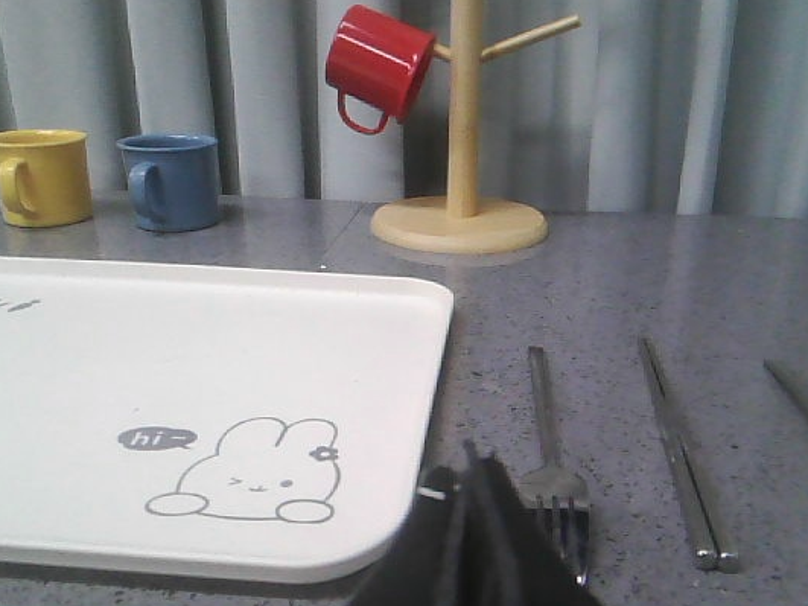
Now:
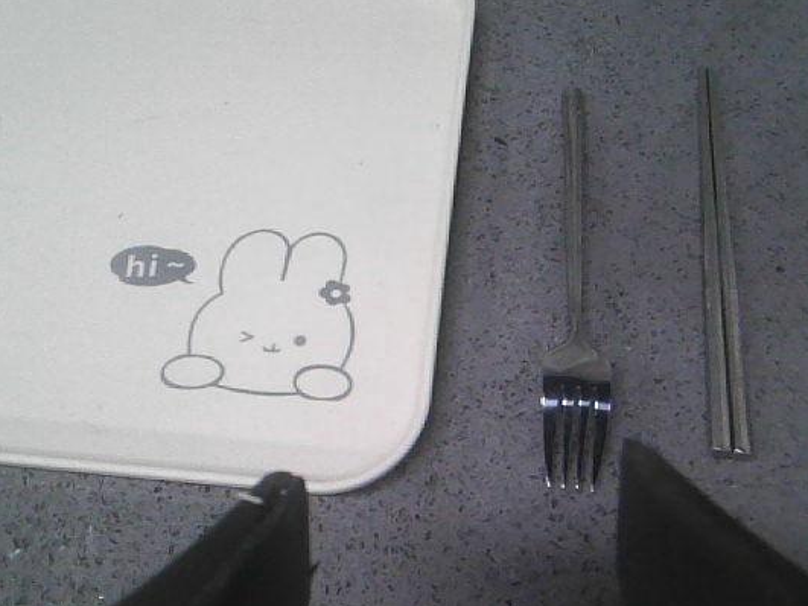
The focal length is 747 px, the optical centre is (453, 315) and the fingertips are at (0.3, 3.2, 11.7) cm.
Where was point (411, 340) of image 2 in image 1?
[394, 482]
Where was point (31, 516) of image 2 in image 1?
out of view
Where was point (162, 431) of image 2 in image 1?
[136, 545]
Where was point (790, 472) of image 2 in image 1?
[783, 582]
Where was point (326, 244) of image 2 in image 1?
[320, 425]
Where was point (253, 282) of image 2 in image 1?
[248, 448]
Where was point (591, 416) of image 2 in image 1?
[571, 519]
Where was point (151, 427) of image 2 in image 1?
[126, 542]
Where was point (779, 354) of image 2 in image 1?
[749, 499]
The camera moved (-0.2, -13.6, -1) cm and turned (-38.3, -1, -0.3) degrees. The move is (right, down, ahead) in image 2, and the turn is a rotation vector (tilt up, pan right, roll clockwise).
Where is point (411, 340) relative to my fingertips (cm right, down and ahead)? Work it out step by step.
Match in image 1: (394, 482)
Lens distortion: small
Without the rotation = (394, 482) rotated by (38.3, 1, 0.3) degrees = (404, -45)
Disparity in y = -45 - 340 = -385 px
Pixels from centre = -45 - 315 = -360 px
Depth = (focal length * move down - pixels from centre * move ahead) / disparity = (747 * (-13.6) - (-360) * (-1)) / (-385) = (-10159.2 - 360) / (-385) = -10519.2 / (-385) = 27.3 cm
Right of the camera = (x - centre x) * depth / focal length = (411 - 453) * 27.3 / 747 = -1.5 cm
Down from the camera = (y - centre y) * depth / focal length = (340 - 315) * 27.3 / 747 = 0.9 cm
From the fingertips = (right, down, depth) - fingertips = (-1.5, 0.9, 27.3) - (0.3, 3.2, 11.7) = (-1.8, -2.3, 15.6) cm
Would the fingertips close on that exact spot? no
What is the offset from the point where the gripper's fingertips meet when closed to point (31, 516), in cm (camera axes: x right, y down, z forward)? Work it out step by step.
Match in image 1: out of view, so can't triangulate
Estimated depth: about 24.4 cm
Right of the camera: about -13.6 cm
Down from the camera: about 6.5 cm
From the fingertips = (right, down, depth) - fingertips = (-13.6, 6.5, 24.4) - (0.3, 3.2, 11.7) = (-13.9, 3.3, 12.7) cm
Would the fingertips close on that exact spot? no
